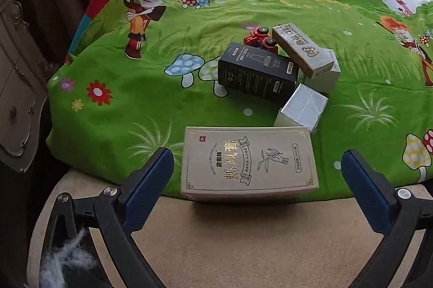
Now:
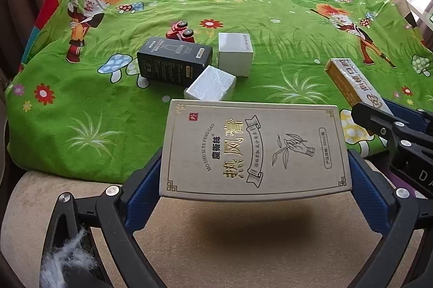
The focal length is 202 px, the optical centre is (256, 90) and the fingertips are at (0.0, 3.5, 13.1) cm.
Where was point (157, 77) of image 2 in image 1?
[238, 87]
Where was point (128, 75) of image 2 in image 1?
[202, 80]
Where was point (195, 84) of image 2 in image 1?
[290, 104]
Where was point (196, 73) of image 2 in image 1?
[287, 90]
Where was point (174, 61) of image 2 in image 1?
[263, 74]
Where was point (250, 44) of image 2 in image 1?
[336, 62]
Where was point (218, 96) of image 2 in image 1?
[313, 119]
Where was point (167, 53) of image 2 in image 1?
[254, 63]
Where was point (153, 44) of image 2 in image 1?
[236, 52]
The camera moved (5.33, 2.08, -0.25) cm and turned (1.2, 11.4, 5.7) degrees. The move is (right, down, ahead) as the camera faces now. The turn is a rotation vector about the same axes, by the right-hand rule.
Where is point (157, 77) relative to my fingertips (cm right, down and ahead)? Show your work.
Same point in image 1: (238, 87)
Lens distortion: too large to triangulate
Estimated depth: about 21.9 cm
Right of the camera: about -11.8 cm
Down from the camera: about -1.6 cm
From the fingertips = (right, down, depth) - fingertips = (-11.8, -1.6, 21.9) - (0.0, 3.5, 13.1) = (-11.8, -5.1, 8.8) cm
Is that point where the fingertips would close? no
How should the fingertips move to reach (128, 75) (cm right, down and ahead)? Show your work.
Same point in image 1: (202, 80)
Lens distortion: too large to triangulate
Estimated depth: about 22.0 cm
Right of the camera: about -16.4 cm
Down from the camera: about -1.9 cm
From the fingertips = (right, down, depth) - fingertips = (-16.4, -1.9, 22.0) - (0.0, 3.5, 13.1) = (-16.4, -5.4, 8.9) cm
Is that point where the fingertips would close? no
